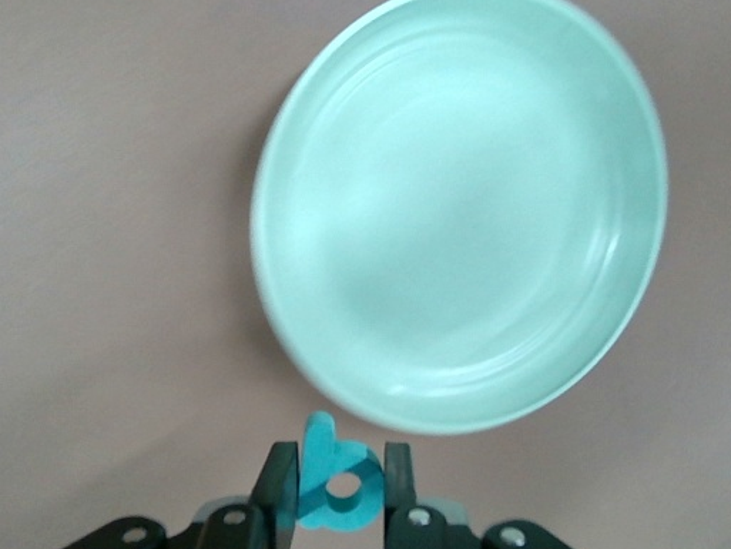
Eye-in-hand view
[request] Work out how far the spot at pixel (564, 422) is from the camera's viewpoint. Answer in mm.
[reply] 312 mm
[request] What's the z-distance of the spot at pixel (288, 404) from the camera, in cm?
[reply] 26.6 cm
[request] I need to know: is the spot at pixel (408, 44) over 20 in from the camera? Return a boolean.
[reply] false
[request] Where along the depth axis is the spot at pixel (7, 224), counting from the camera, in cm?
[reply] 21.9 cm
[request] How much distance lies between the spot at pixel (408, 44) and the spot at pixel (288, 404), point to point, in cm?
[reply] 17.2 cm
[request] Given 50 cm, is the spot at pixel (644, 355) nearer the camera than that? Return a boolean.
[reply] true
